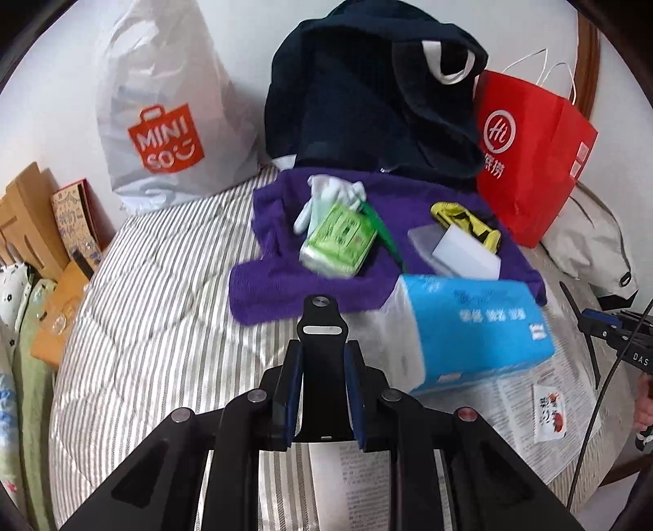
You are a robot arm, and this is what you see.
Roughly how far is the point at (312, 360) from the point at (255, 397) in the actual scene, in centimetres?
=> approx. 4.6 cm
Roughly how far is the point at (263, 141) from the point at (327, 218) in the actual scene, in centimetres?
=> approx. 24.6 cm
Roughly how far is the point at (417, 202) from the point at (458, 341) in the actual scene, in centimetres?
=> approx. 26.5 cm
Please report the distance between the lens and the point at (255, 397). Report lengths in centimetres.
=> approx. 7.8 cm
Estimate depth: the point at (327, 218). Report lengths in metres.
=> approx. 0.244 m
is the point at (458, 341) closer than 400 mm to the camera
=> yes
